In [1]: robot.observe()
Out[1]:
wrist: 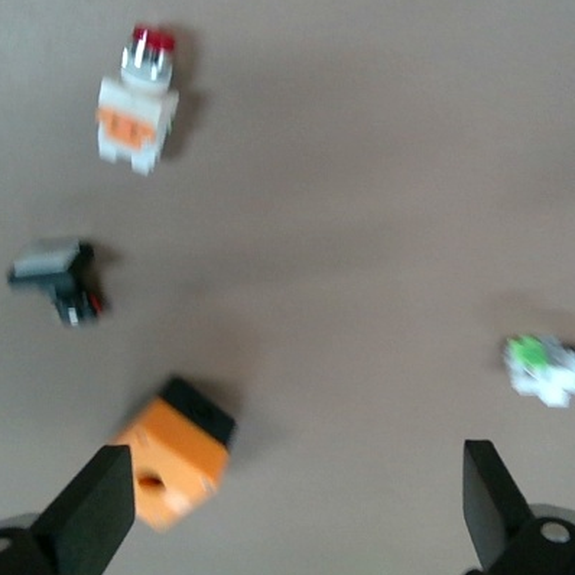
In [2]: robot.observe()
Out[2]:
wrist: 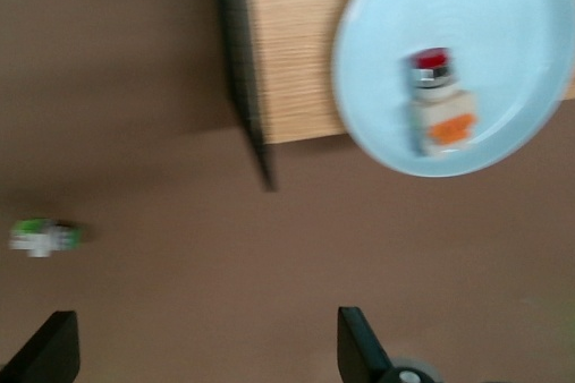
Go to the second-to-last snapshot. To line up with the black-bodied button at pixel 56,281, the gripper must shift left.
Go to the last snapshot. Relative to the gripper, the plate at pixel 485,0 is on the right.
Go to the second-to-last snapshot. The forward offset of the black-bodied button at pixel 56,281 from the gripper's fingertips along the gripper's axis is 21.5 cm.
